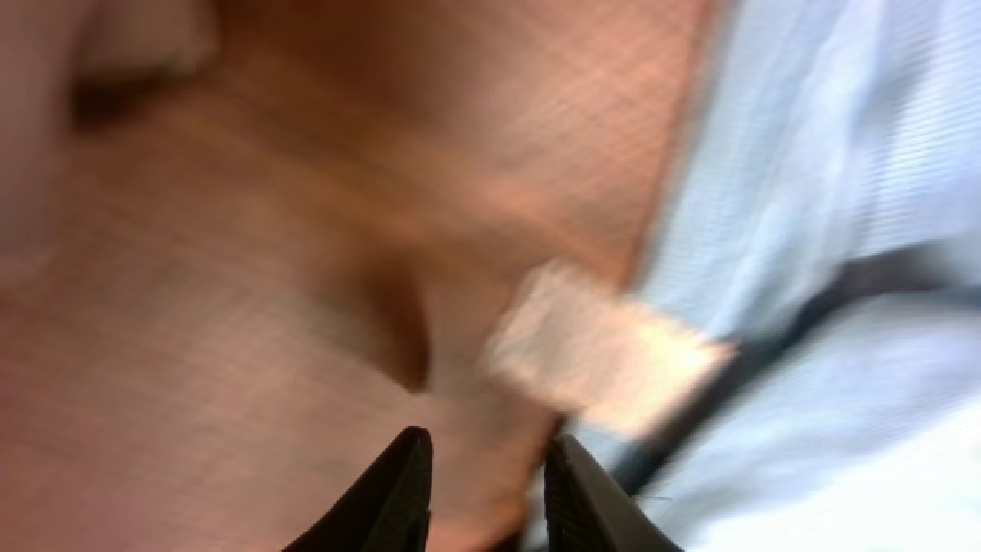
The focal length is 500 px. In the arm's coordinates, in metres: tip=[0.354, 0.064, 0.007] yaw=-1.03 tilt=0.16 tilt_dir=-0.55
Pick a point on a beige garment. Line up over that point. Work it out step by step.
Beige garment: pixel (590, 351)
Spot straight below the gripper: (477, 402)
Offset right in the image ≈ 0.024 m
Offset up in the image ≈ 0.011 m
Image right, in the arm's axes = (cos(yaw), sin(yaw)) = (cos(-1.03), sin(-1.03)) = (0.515, -0.857)
Image up, in the arm's axes = (-sin(yaw), cos(yaw)) = (0.857, 0.515)
Move = offset right · image right + offset up · image up = 0.024 · (0.515, -0.857) + 0.011 · (0.857, 0.515) = (0.022, -0.015) m
Target = tip + move = (0.354, 0.064) + (0.022, -0.015) = (0.376, 0.049) m
Length of the move = √(0.022² + (-0.015)²) = 0.027 m
Lined up before the move (within 0.02 m)? 0.027 ≥ 0.02, so no
